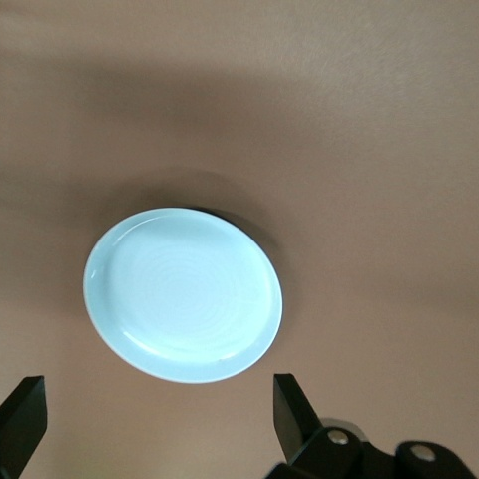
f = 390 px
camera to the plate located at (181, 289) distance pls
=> ~36.2 cm.
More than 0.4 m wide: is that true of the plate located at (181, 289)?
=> No.
